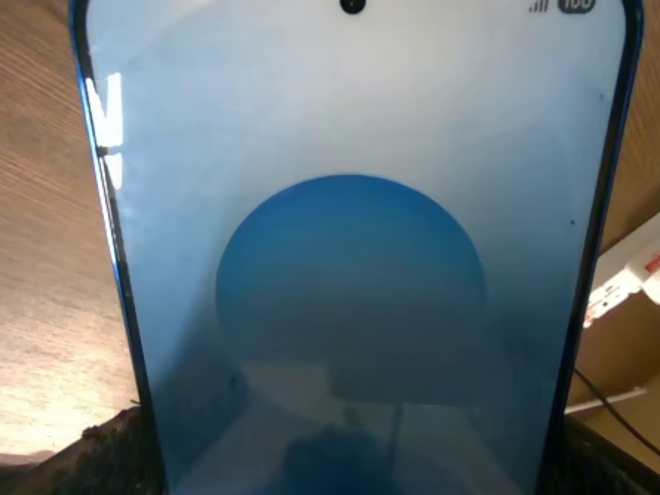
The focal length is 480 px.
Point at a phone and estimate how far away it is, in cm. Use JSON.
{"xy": [355, 147], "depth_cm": 6.9}
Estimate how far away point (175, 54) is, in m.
0.065
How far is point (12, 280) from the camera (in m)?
0.259
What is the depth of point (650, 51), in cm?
29.7
